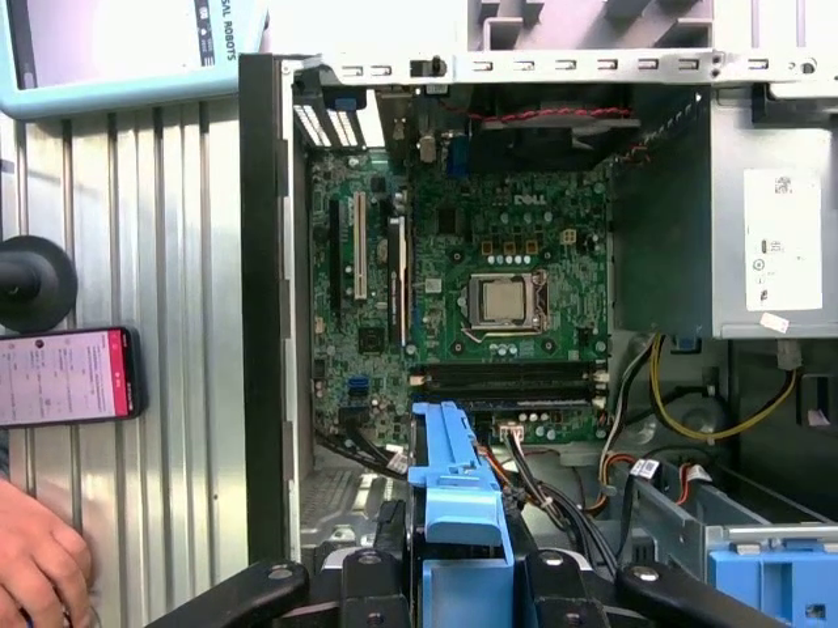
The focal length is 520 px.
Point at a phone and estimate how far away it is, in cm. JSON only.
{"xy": [73, 376], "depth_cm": 43.3}
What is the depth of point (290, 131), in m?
0.276
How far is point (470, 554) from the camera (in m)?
0.124
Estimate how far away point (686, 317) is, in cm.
31.7
